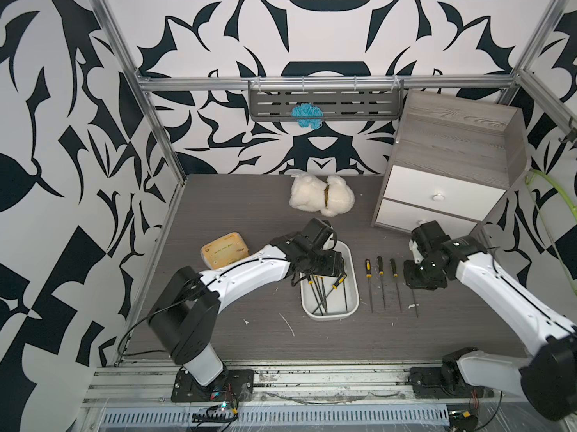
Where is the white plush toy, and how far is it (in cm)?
(332, 197), 105.0 cm
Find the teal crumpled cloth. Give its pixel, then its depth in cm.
(306, 114), 92.5 cm
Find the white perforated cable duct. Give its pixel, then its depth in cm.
(410, 412), 71.9 cm
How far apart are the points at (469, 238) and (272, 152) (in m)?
0.80
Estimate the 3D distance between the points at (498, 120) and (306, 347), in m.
0.87
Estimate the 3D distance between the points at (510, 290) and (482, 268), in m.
0.05
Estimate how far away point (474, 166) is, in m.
0.81
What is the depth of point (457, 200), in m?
0.81
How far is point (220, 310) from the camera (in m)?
0.45
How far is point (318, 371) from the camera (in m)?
0.78
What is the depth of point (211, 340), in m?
0.48
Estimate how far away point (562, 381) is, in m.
0.40
